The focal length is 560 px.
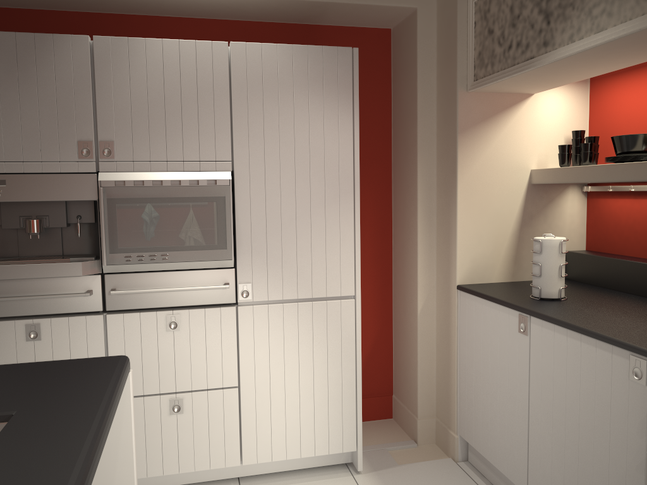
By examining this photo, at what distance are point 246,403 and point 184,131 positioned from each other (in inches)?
55.1

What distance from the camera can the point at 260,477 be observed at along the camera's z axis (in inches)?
120

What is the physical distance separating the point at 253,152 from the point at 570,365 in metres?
1.71

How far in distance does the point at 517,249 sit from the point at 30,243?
2590mm

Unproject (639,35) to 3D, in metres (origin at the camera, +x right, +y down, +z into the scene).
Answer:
(1.11, -0.71, 1.96)

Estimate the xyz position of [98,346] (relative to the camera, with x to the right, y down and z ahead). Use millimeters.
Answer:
(-1073, 512, 2676)

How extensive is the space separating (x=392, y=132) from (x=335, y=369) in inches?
63.5

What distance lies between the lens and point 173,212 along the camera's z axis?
8.81 ft

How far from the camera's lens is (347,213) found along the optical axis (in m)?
2.91

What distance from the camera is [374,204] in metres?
3.71

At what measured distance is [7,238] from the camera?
2.74 metres

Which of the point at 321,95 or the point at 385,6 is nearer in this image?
the point at 321,95

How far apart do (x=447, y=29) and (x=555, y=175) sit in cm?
100

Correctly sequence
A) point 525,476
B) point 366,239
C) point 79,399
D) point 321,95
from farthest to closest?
point 366,239 → point 321,95 → point 525,476 → point 79,399

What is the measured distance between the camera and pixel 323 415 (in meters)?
2.97

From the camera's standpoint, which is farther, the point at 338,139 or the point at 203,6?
the point at 203,6

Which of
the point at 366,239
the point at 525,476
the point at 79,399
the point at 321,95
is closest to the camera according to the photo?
the point at 79,399

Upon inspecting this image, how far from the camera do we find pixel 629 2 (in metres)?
1.94

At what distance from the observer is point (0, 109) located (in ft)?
8.20

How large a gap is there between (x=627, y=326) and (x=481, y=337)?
852mm

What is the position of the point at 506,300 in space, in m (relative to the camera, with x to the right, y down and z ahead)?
(0.87, 0.29, 2.66)

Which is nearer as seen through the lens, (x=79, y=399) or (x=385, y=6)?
(x=79, y=399)

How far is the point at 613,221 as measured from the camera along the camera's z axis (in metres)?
3.08
